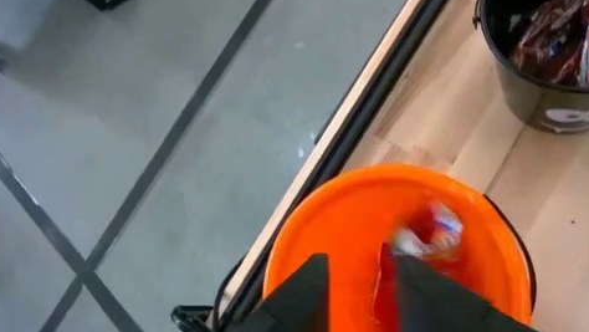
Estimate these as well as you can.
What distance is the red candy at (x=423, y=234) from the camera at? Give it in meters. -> about 0.312 m
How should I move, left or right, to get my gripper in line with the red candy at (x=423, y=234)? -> right
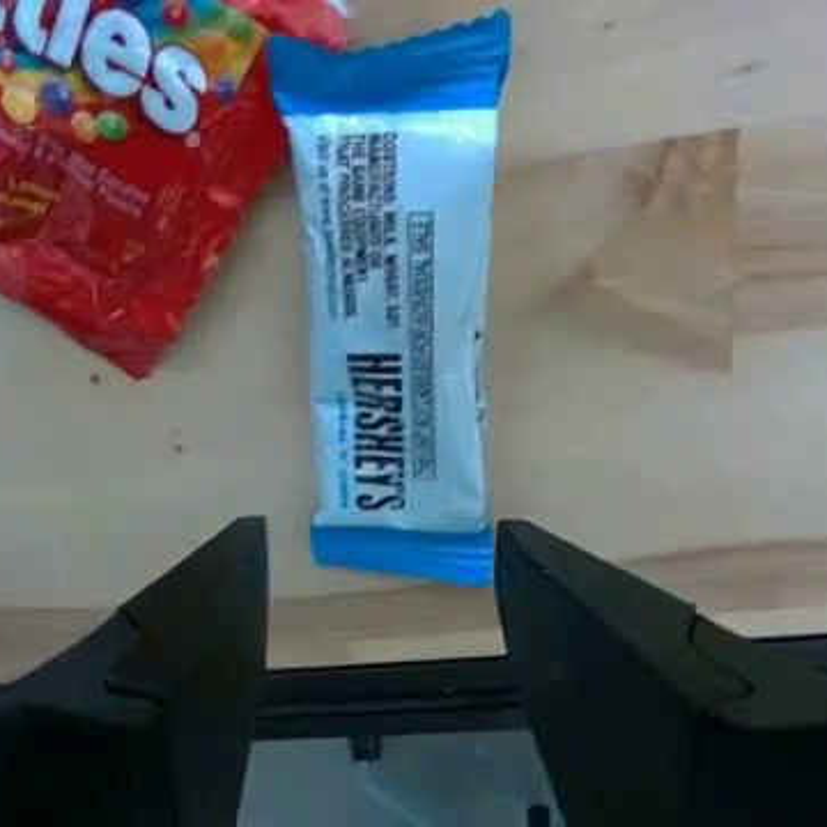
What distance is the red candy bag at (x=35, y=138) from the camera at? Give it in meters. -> about 0.110 m
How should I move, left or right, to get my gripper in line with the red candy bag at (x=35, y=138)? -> left
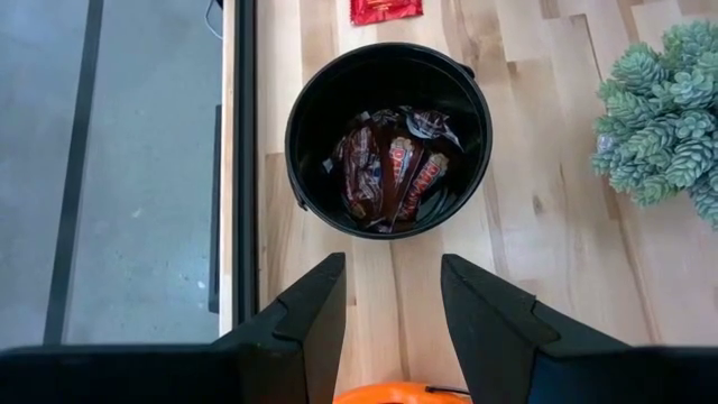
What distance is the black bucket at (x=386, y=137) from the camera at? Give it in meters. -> about 0.323 m
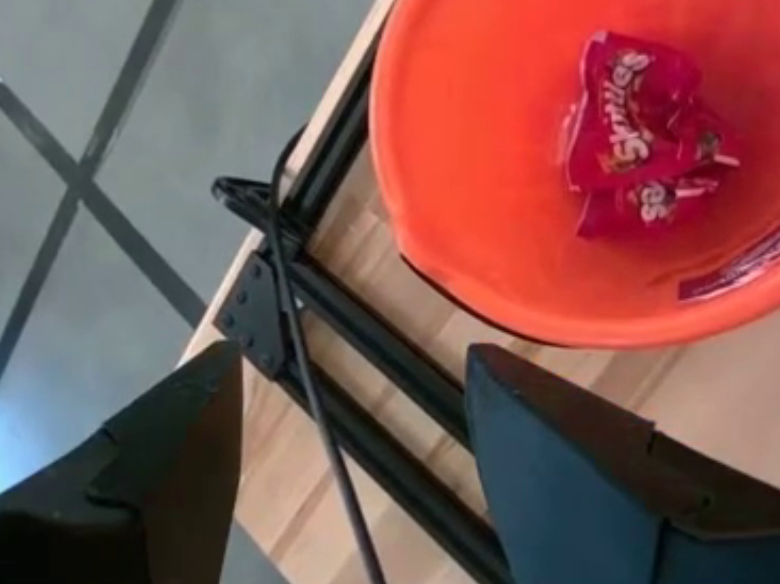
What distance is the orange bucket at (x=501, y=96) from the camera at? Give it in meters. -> about 0.316 m
